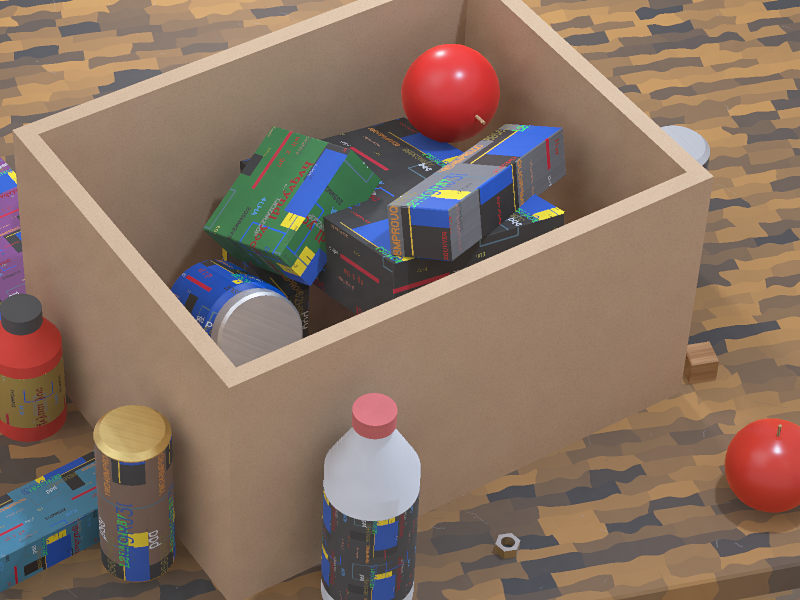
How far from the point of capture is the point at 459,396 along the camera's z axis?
1914 mm

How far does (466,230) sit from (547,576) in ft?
0.846

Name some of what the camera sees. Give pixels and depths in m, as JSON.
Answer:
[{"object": "nut", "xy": [508, 541], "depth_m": 1.959}, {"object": "box", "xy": [476, 192], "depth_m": 1.901}]

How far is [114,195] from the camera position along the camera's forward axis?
2016mm

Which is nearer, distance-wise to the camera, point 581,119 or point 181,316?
point 181,316

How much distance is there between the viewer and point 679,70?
2.359 metres

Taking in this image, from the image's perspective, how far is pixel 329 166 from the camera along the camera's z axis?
1.963 m

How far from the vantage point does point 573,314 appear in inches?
76.05

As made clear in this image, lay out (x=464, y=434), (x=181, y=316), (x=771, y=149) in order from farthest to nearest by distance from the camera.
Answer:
(x=771, y=149) → (x=464, y=434) → (x=181, y=316)

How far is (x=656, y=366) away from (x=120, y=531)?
0.430 m

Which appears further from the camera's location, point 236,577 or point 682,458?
point 682,458

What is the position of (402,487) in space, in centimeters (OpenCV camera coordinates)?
(0.2, 12.6, 181.9)

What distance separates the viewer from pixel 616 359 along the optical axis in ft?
6.560

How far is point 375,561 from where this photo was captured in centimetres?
185.6

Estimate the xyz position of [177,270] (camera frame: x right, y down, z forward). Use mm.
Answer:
(-173, -23, 2108)

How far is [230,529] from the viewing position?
185.5 cm

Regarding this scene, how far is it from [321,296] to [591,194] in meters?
0.235

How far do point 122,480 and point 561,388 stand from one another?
0.341 meters
